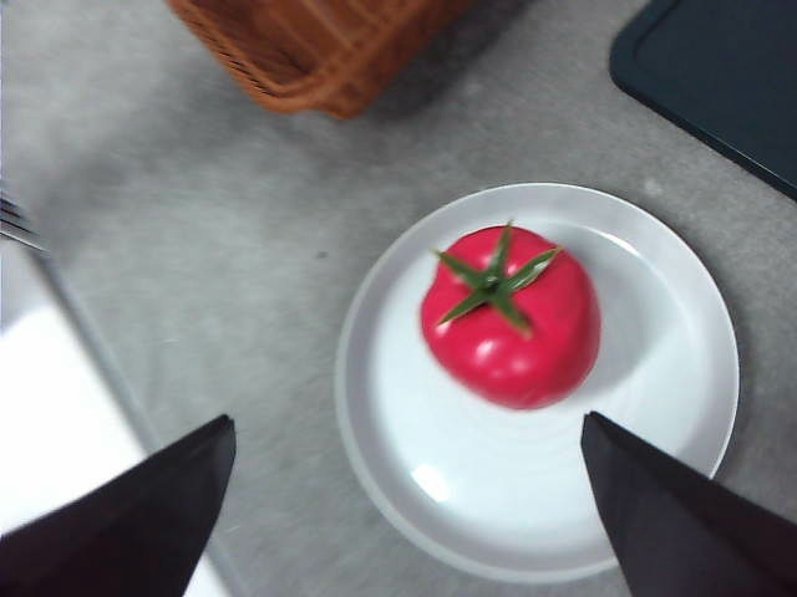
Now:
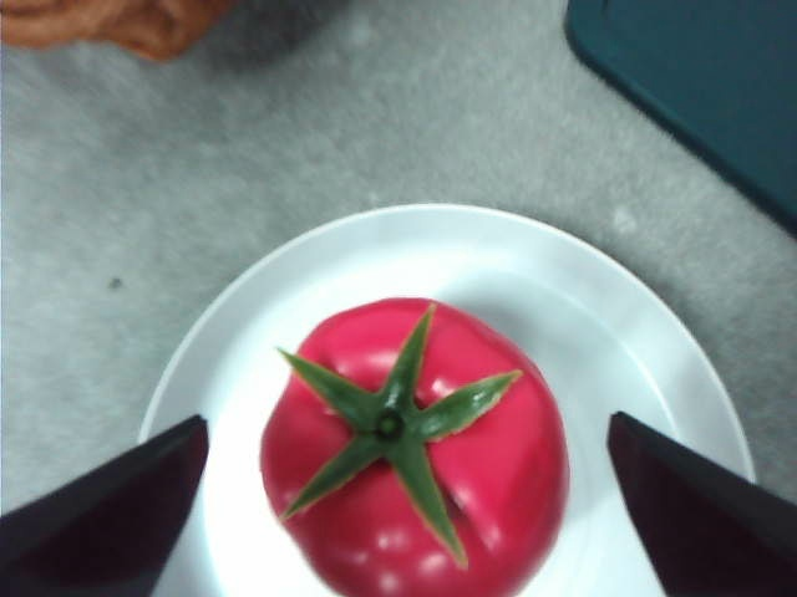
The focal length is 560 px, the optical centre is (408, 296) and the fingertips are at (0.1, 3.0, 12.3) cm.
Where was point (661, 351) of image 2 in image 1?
[675, 266]
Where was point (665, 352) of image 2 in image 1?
[678, 267]
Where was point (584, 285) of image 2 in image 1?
[625, 229]
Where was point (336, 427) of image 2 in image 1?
[461, 289]
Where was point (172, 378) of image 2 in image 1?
[362, 300]
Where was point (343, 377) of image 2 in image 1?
[464, 263]
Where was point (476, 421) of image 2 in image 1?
[537, 277]
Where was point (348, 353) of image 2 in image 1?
[467, 252]
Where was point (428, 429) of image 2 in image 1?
[512, 286]
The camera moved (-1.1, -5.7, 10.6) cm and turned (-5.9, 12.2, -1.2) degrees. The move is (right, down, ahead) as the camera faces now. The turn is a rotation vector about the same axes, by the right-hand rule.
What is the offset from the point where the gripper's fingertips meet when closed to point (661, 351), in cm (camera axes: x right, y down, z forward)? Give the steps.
Same point in image 1: (675, 266)
Lens distortion: small
Corrected for the turn = (675, 266) rotated by (5.9, -12.2, 1.2) degrees = (543, 216)
Parallax in y = 216 - 351 = -135 px
Pixels from centre = 216 - 296 = -80 px
Depth = (focal length × move down - pixels from centre × move ahead) / parallax = (560 × (-5.7) - (-80) × 10.6) / (-135) = (-3192 - (-848)) / (-135) = -2344 / (-135) = 17.4 cm
Right of the camera = (x - centre x) × depth / focal length = (661 - 408) × 17.4 / 560 = 7.9 cm
Down from the camera = (y - centre y) × depth / focal length = (351 - 296) × 17.4 / 560 = 1.7 cm
From the fingertips = (right, down, depth) - fingertips = (7.9, 1.7, 17.4) - (0.1, 3.0, 12.3) = (7.8, -1.3, 5.1) cm
Between the fingers? no
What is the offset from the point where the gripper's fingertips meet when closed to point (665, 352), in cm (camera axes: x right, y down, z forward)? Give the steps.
Same point in image 1: (678, 267)
Lens distortion: small
Corrected for the turn = (678, 267) rotated by (5.9, -12.2, 1.2) degrees = (546, 217)
Parallax in y = 217 - 352 = -135 px
Pixels from centre = 217 - 296 = -79 px
Depth = (focal length × move down - pixels from centre × move ahead) / parallax = (560 × (-5.7) - (-79) × 10.6) / (-135) = (-3192 - (-837.4)) / (-135) = -2354.6 / (-135) = 17.4 cm
Right of the camera = (x - centre x) × depth / focal length = (665 - 408) × 17.4 / 560 = 8.0 cm
Down from the camera = (y - centre y) × depth / focal length = (352 - 296) × 17.4 / 560 = 1.7 cm
From the fingertips = (right, down, depth) - fingertips = (8.0, 1.7, 17.4) - (0.1, 3.0, 12.3) = (7.9, -1.3, 5.1) cm
Between the fingers? no
